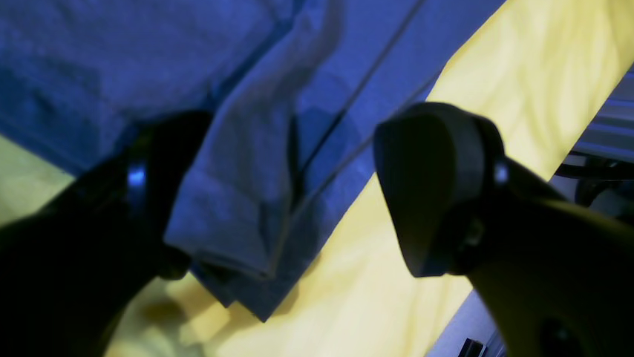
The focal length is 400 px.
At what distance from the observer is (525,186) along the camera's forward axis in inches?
3.17

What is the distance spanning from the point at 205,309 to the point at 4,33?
0.116 metres

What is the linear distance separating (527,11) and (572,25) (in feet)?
0.155

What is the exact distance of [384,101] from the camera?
0.167 m

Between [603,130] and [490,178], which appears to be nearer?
[490,178]

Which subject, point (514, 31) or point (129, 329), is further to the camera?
point (514, 31)

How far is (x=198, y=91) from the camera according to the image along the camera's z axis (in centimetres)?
13.0

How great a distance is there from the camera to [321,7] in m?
0.141

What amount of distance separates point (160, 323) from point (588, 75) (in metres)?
0.285

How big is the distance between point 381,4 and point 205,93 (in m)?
0.078

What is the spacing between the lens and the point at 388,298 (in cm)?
21.1

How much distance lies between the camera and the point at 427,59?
175mm

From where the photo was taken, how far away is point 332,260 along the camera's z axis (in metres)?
0.186

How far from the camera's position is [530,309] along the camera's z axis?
77 mm

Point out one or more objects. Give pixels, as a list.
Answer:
- T-shirt (243,214)

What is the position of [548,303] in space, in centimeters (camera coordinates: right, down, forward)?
(4.1, 2.2, 7.2)

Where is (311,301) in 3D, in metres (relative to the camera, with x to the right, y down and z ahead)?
(-0.003, 0.056, 0.188)

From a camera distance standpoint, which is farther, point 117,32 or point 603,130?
point 603,130
